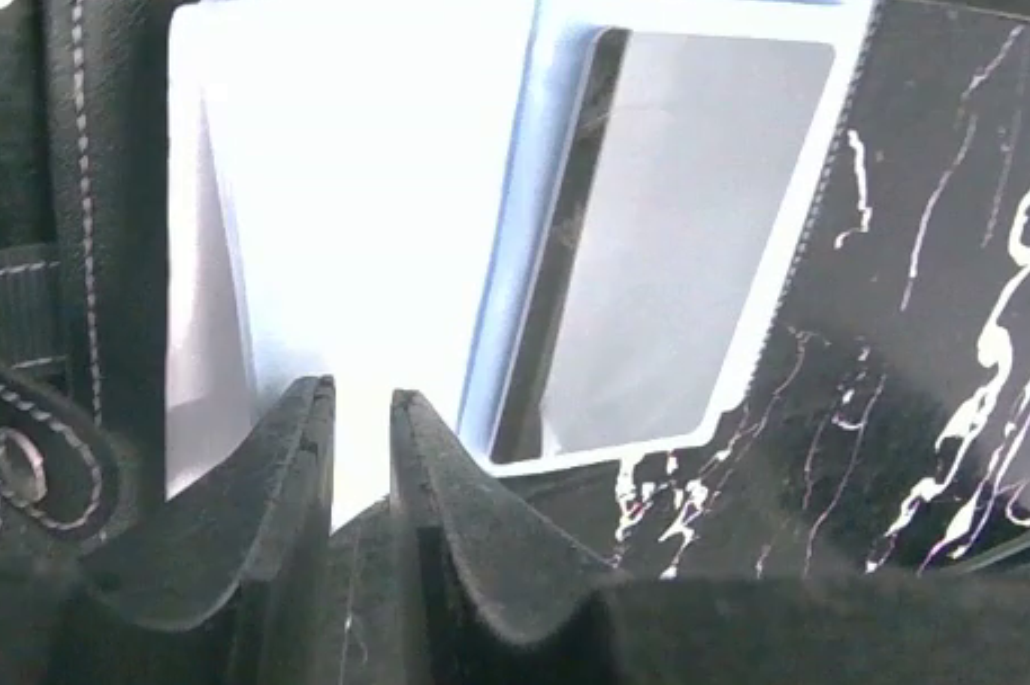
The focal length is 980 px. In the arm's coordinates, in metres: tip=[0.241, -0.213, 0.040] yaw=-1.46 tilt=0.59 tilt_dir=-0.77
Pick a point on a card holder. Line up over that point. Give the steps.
Card holder: pixel (48, 332)
Spot straight below the gripper: (321, 364)
Gap right in the image ≈ -0.040 m
Gap up in the image ≈ 0.011 m
Image right, in the arm's axes = (cos(yaw), sin(yaw)) = (cos(-1.46), sin(-1.46)) = (0.111, -0.994)
Image up, in the arm's axes = (-sin(yaw), cos(yaw)) = (0.994, 0.111)
Move = gap right × image right + gap up × image up = -0.040 × (0.111, -0.994) + 0.011 × (0.994, 0.111) = (0.006, 0.041) m
New position = tip + move = (0.241, -0.213) + (0.006, 0.041) = (0.247, -0.172) m
Distance to move = √(0.006² + 0.041²) = 0.041 m
Lined up before the move (within 0.02 m)? 0.041 ≥ 0.02, so no
